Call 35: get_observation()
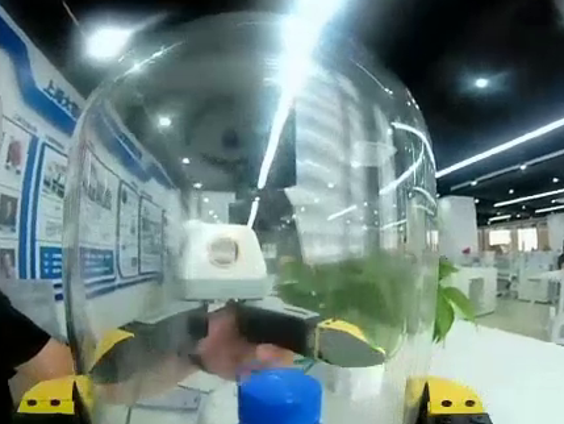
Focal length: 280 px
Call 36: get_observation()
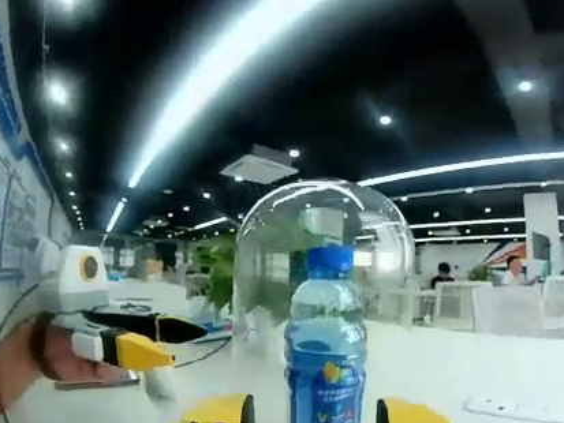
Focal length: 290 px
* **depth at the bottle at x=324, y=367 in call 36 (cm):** 19
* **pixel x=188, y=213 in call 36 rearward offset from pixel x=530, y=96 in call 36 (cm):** 363
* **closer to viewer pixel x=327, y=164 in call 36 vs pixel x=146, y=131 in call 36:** pixel x=146, y=131 in call 36
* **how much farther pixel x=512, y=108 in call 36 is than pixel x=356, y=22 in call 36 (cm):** 29
